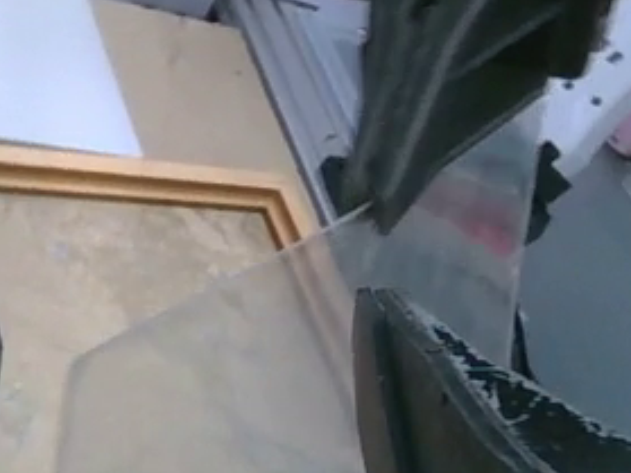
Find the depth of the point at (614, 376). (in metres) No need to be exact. around 0.76 m
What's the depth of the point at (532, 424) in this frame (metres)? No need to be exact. around 0.10 m
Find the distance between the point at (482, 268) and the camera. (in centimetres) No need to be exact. around 25 cm
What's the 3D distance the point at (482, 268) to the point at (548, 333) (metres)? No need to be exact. around 0.53 m
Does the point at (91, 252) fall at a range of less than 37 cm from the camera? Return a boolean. false
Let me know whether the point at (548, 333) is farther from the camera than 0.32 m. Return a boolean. true
